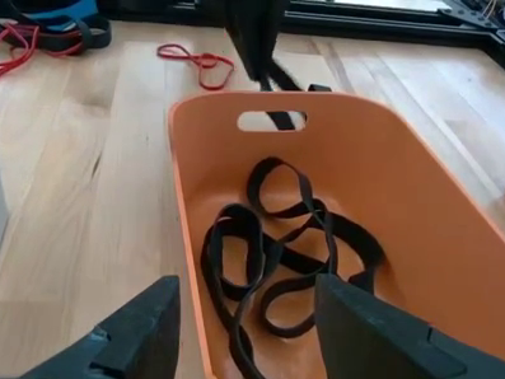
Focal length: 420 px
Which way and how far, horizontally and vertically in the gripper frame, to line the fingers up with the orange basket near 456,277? right: 118 mm and down: 41 mm
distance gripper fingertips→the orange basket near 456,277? 155 mm
